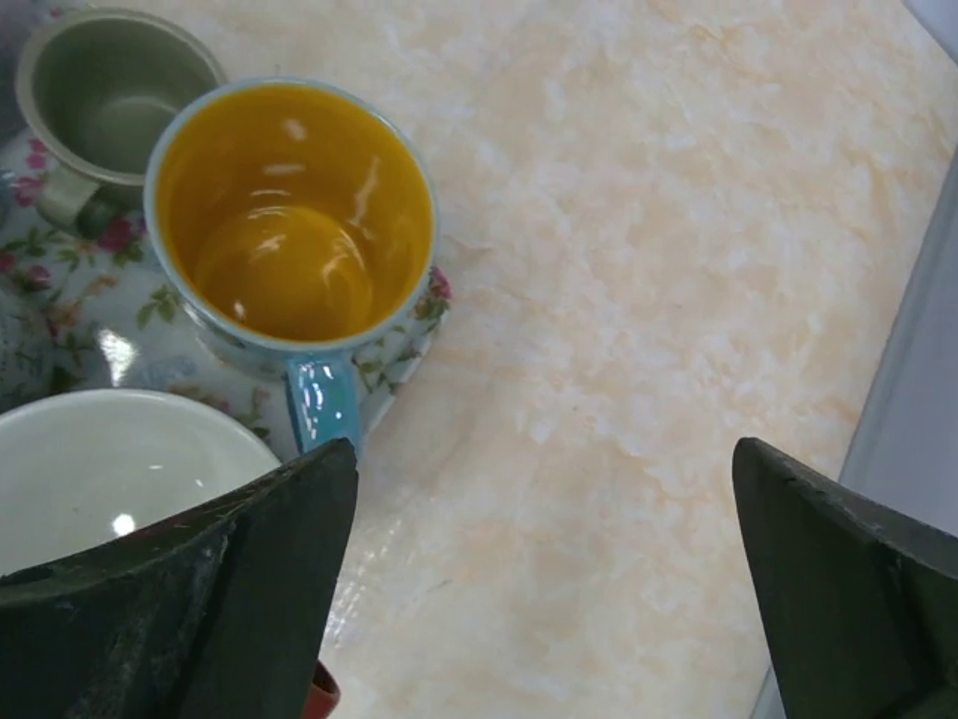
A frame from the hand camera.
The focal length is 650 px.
How far ahead along the tool axis is the tray at column 126, row 343 from the TCP, in meters? Roughly is fine. Tell me briefly.
Answer:
Something like 0.10 metres.
Would the gripper still be short of the grey-green cup at column 119, row 68 after advancing 0.3 metres in the direction it points?
Answer:
no
How far do I need to slide sideways to line up with the grey-green cup at column 119, row 68, in meters? Roughly is fine. Tell me briefly.
Answer:
My estimate is 0.17 metres to the left.
To get my fingers lined up with the light blue cup at column 289, row 111, which way and how far do I move sideways, in meters? Roughly is fine. Tell me briefly.
Answer:
Something like 0.08 metres to the left.
